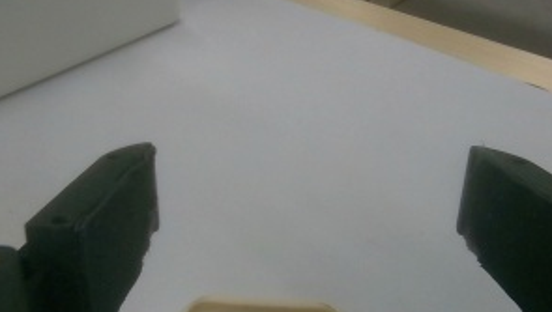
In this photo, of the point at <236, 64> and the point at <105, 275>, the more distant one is the point at <236, 64>.
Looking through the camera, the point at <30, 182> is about 27.4 cm away.
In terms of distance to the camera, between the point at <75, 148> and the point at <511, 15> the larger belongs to the point at <511, 15>.
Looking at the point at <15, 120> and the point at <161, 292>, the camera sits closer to the point at <161, 292>.
